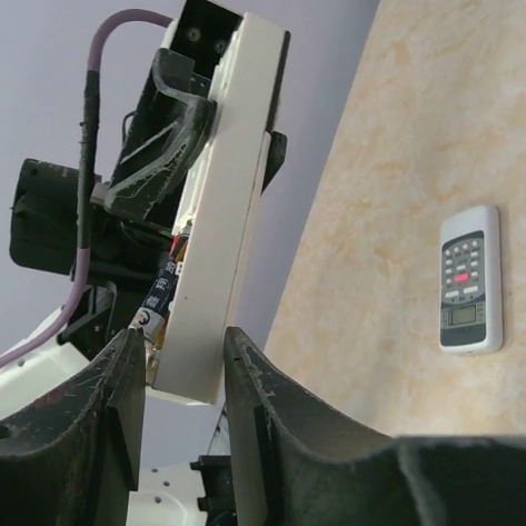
The real width of the white remote is roughly 0.05 metres.
